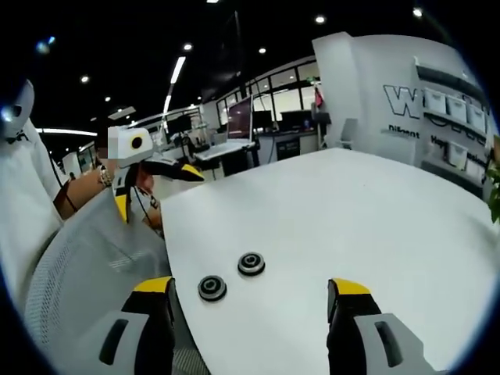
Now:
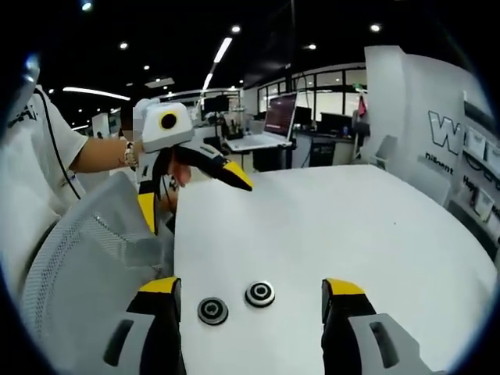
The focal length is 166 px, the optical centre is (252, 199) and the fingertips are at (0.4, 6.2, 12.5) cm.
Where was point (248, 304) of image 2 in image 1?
[242, 274]
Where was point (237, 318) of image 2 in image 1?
[235, 290]
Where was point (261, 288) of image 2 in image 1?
[250, 258]
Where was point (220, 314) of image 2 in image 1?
[219, 288]
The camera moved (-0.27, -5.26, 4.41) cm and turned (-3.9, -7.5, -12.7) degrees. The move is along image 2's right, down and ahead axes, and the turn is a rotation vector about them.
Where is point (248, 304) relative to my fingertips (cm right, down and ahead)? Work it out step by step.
Match in image 1: (242, 274)
Lens distortion: too large to triangulate
Depth ≈ 21.1 cm
Right of the camera ≈ -0.5 cm
Down from the camera ≈ 15.6 cm
Offset = (right, down, depth) − fingertips = (-0.5, 15.6, 21.1) − (0.4, 6.2, 12.5) = (-0.9, 9.4, 8.6) cm
Between the fingers? no
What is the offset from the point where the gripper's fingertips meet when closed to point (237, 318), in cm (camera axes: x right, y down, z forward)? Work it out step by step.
Match in image 1: (235, 290)
Lens distortion: too large to triangulate
Depth ≈ 18.9 cm
Right of the camera ≈ -2.0 cm
Down from the camera ≈ 16.9 cm
Offset = (right, down, depth) − fingertips = (-2.0, 16.9, 18.9) − (0.4, 6.2, 12.5) = (-2.4, 10.7, 6.4) cm
Between the fingers? no
